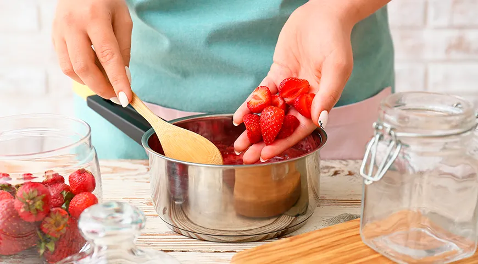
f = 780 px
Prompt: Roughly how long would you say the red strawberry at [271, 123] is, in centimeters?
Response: 3.5

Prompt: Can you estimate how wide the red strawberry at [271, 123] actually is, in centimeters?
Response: 2.0

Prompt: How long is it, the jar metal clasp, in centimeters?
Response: 4.9

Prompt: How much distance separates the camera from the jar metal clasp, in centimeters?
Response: 62.5

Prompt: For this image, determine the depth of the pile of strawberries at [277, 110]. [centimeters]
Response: 71.6

